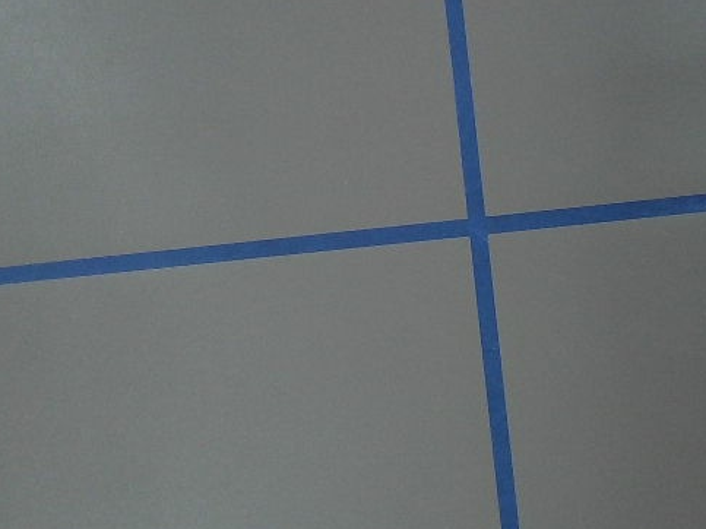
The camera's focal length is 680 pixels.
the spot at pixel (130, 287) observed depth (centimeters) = 39
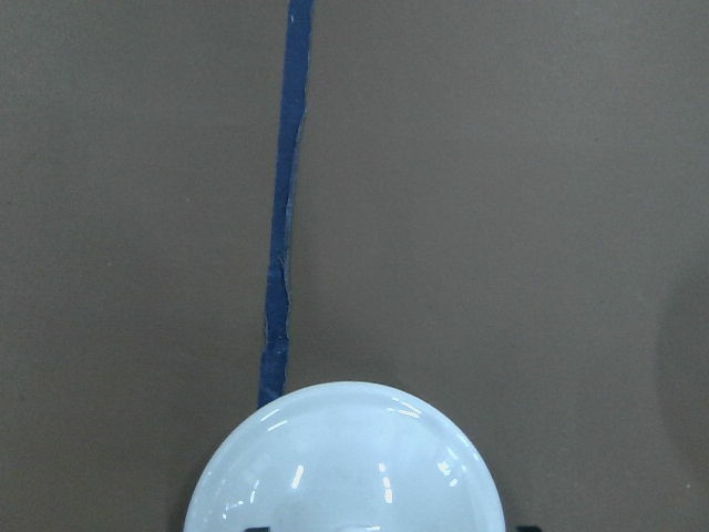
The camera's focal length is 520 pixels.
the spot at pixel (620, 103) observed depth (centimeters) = 20
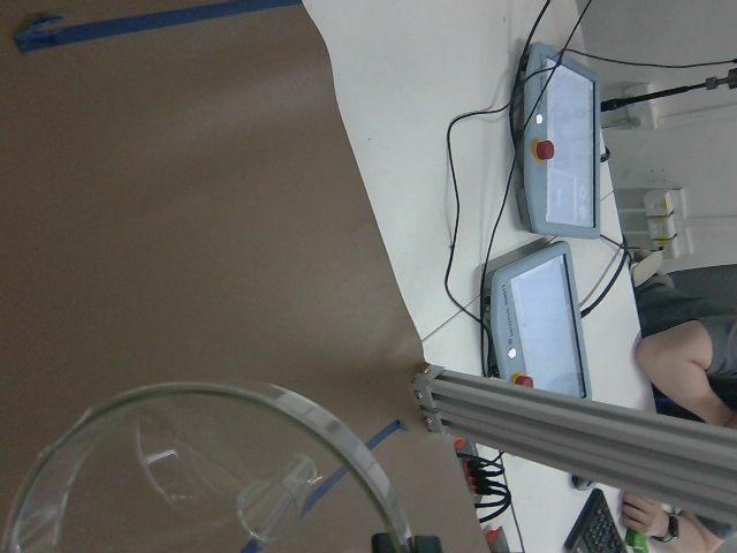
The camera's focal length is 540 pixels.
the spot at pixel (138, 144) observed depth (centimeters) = 37
